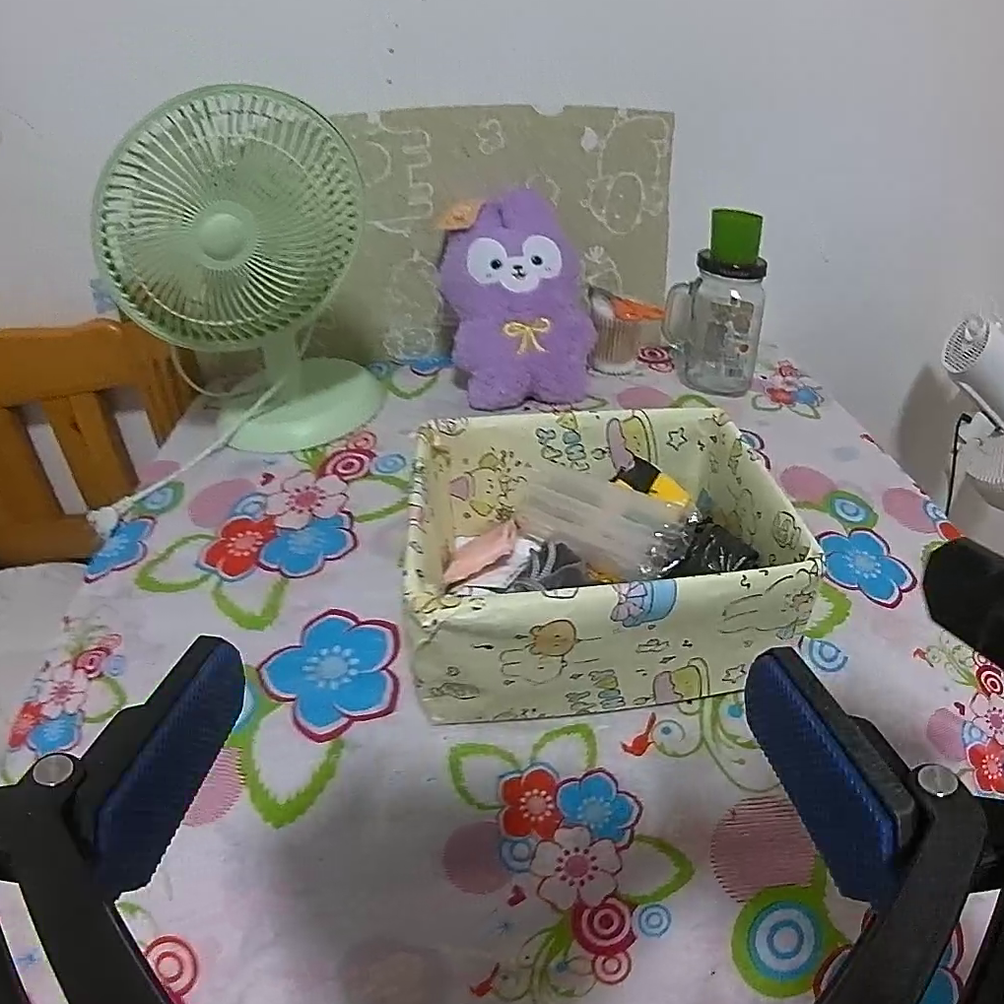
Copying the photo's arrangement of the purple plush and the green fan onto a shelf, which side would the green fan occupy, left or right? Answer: Left
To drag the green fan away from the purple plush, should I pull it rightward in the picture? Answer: No
